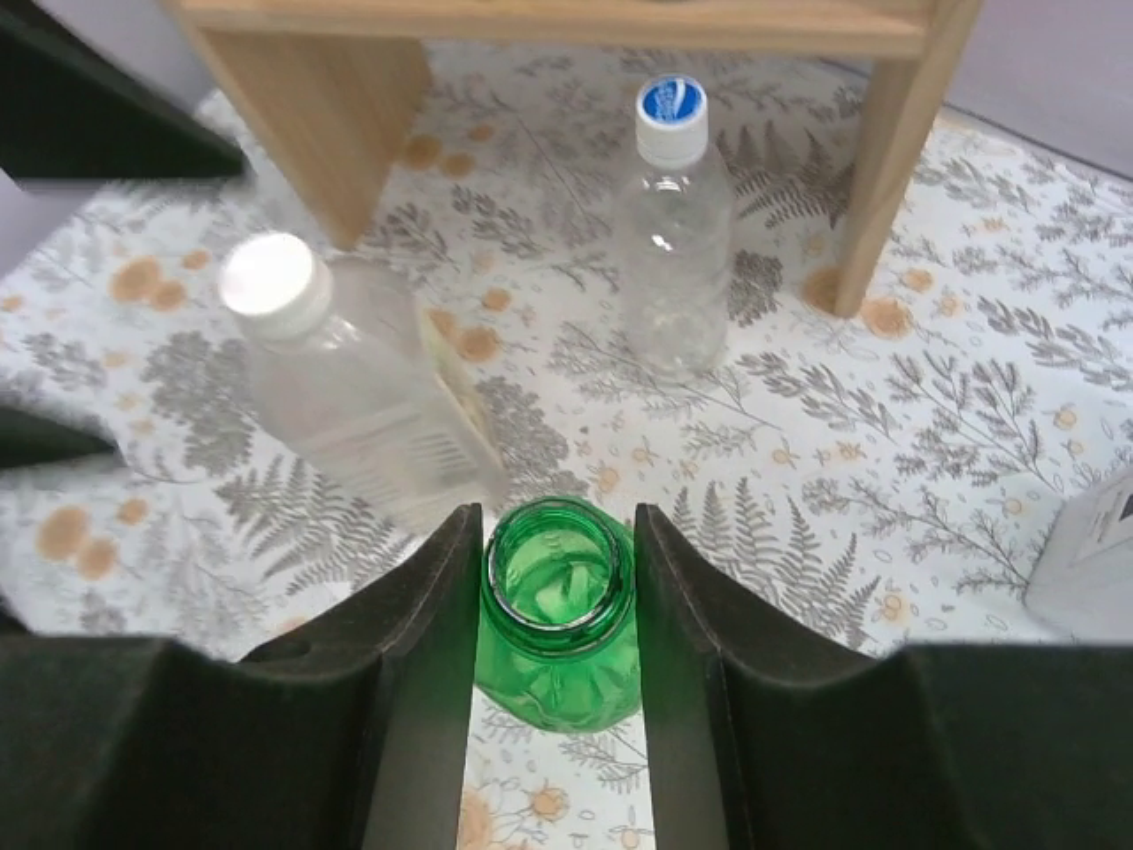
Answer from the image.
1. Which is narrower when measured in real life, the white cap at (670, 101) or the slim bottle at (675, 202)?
The white cap.
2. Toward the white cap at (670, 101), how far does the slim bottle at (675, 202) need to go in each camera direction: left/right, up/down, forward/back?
Left by 0.7 centimeters, then up by 3.2 centimeters, then back by 3.0 centimeters.
